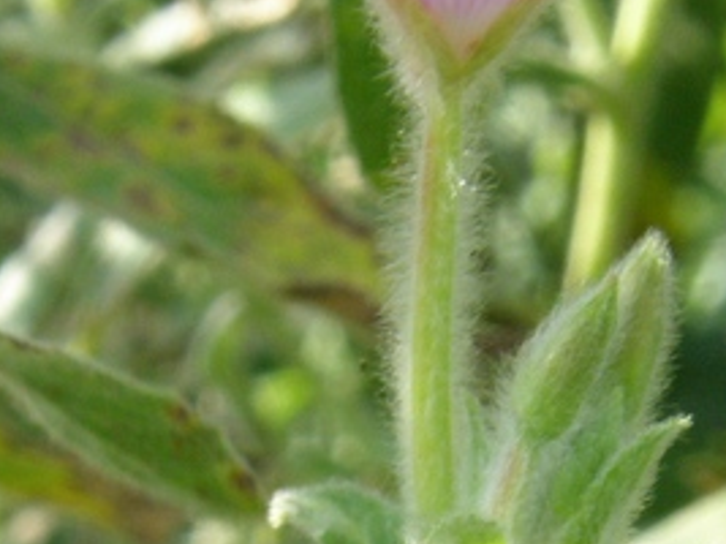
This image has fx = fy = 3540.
how far is the surface at (428, 251) from the green stem @ (433, 322) in real life
(in inches) Use a full sentence.
The estimated distance from the surface at (428, 251) to the green stem @ (433, 322) is 0.1 inches.
From the camera, how far is the green stem @ (433, 322) in inches? Use a full sentence.
The green stem @ (433, 322) lies at roughly 5.1 inches from the camera.
From the camera, how far is the green leaf @ (121, 150) in inches? Use a full sentence.
The green leaf @ (121, 150) sits 6.5 inches from the camera.
Next: depth of the surface at (237, 172) minus depth of the surface at (433, 246). (in inches) Use a full sentence.
The depth of the surface at (237, 172) minus the depth of the surface at (433, 246) comes out to 1.4 inches.
What's the camera's distance to the surface at (588, 425) in inches? Use a full sentence.
The camera's distance to the surface at (588, 425) comes out to 5.0 inches.
Are the camera and the surface at (428, 251) more than 9.4 inches apart?
no
